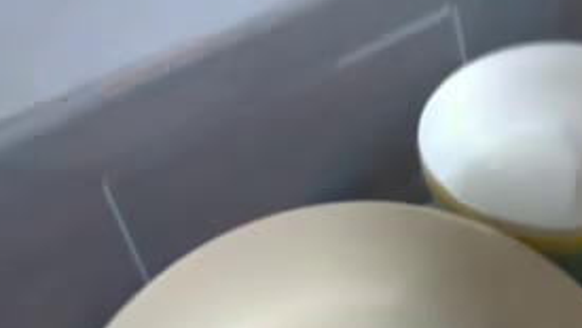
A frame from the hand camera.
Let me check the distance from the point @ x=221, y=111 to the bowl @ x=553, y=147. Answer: About 174 millimetres
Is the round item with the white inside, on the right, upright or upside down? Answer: It looks upright, with its open side facing up.
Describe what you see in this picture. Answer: A blurry close-up shows a large, smooth cream-colored rounded object at the bottom and a white bowl with a yellowish outside at the right, on a dark gray surface with thin pale corner lines.
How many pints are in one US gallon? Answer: 8 pints
